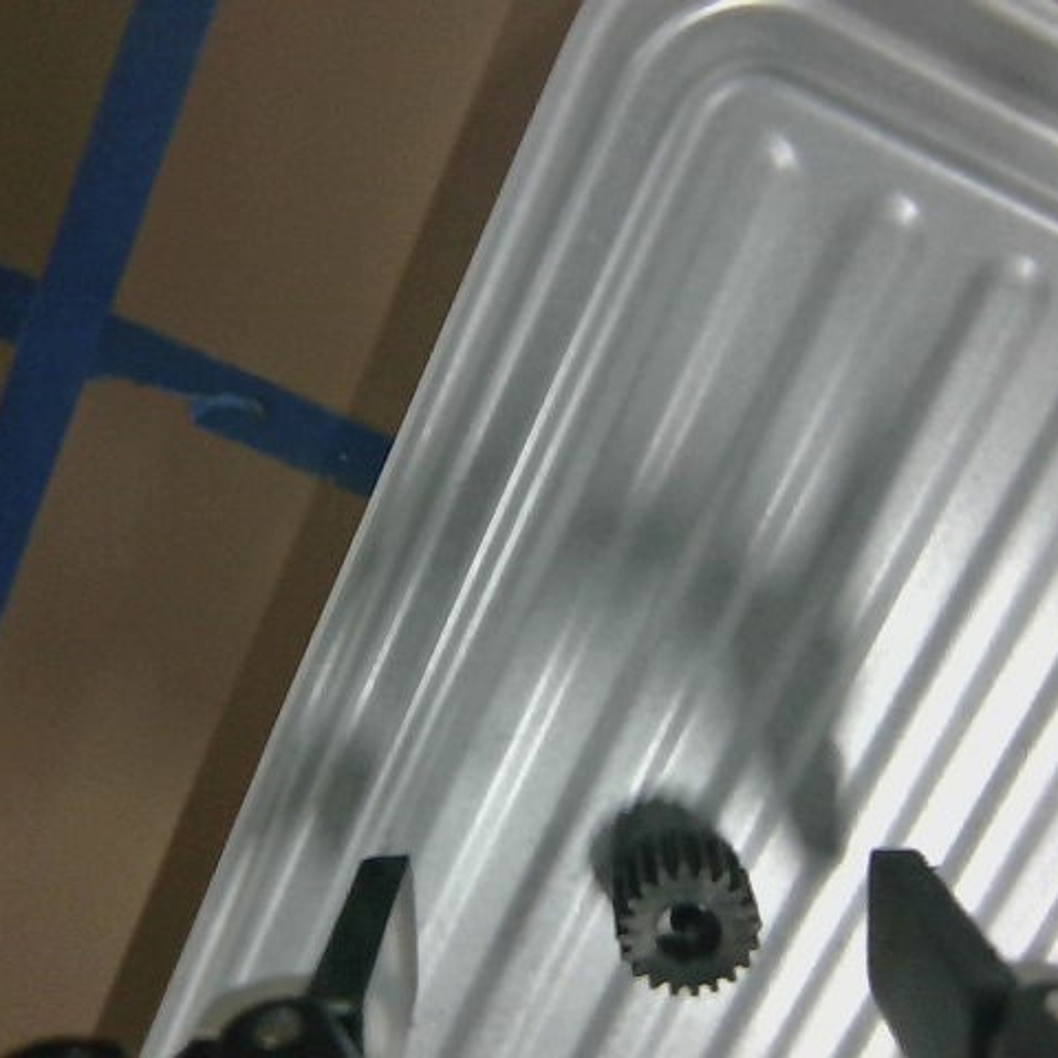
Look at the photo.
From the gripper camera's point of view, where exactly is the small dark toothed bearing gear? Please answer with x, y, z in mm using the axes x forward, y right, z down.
[149, 17, 54]
